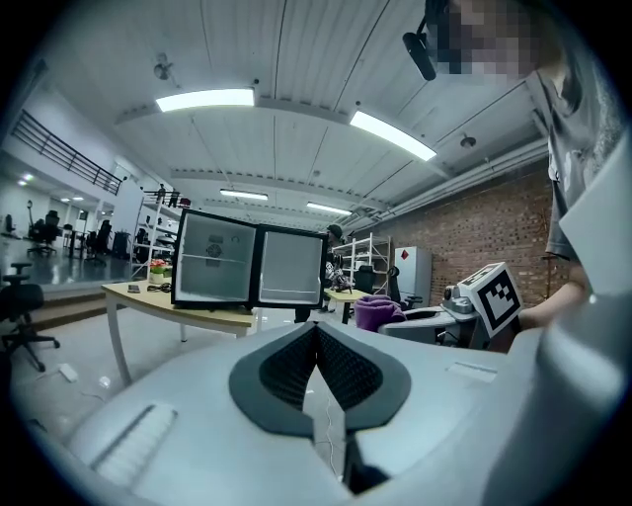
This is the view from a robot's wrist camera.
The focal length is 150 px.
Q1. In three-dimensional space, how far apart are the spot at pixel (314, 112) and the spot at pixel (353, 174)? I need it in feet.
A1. 5.1

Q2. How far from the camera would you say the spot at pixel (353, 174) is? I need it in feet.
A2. 8.8

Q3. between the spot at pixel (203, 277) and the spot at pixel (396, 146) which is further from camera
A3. spot at pixel (396, 146)

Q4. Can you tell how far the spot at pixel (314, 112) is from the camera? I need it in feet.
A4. 4.4

